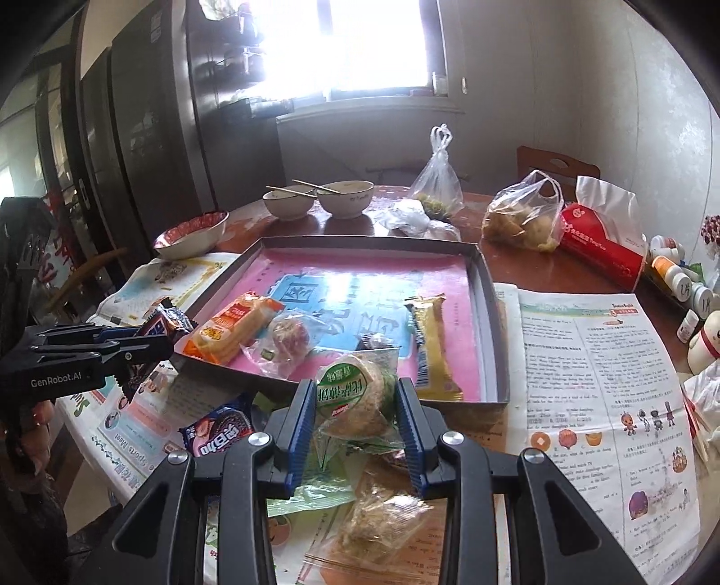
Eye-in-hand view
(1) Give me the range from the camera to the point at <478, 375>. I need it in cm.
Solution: 20.3
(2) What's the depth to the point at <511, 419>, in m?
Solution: 0.179
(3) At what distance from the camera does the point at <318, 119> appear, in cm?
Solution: 109.5
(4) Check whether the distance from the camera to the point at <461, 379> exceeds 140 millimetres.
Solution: Yes.
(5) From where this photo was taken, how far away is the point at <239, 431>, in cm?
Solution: 17.1
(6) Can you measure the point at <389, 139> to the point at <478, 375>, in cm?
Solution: 126.1
